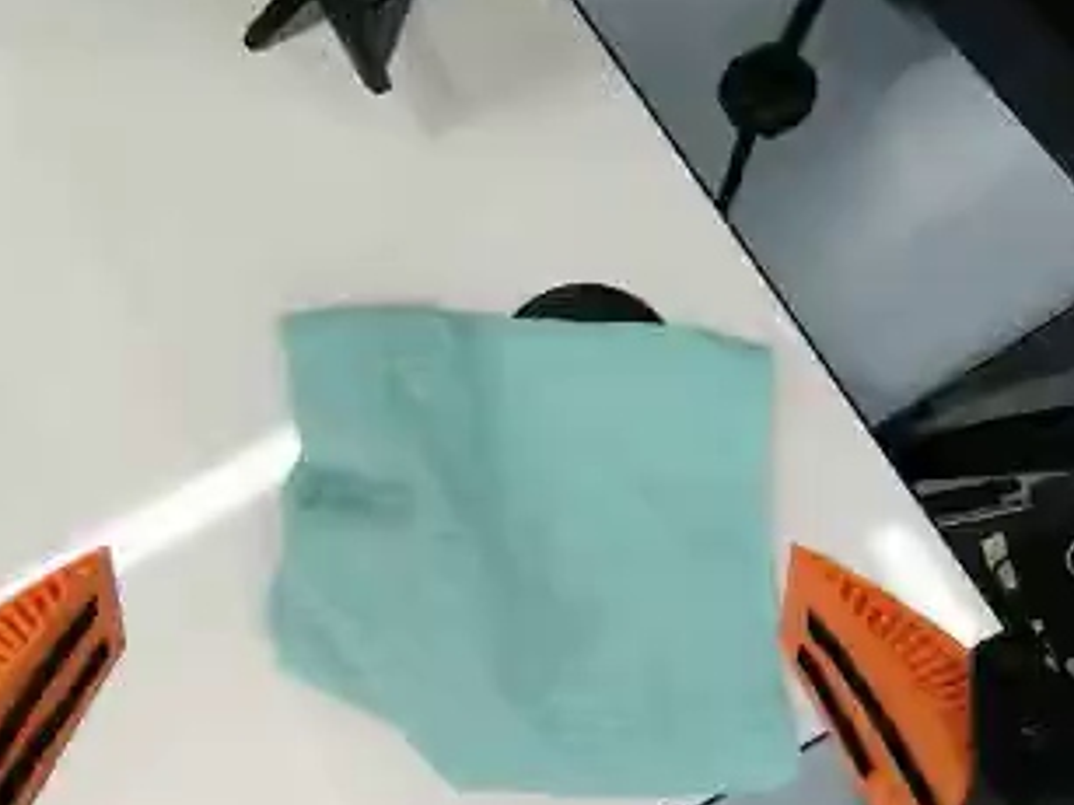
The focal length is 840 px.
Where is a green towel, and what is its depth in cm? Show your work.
Location: (526, 505)
Endpoints: (535, 320), (535, 789)
Size in the image = 789 − 320 = 469 px
Physical size ≈ 20.8 cm
Depth = focal length × physical size / size in the image = 840 × 20.8 / 469 = 37.3 cm
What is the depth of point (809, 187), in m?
1.188
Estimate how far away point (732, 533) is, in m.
0.368
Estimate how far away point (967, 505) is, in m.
0.943
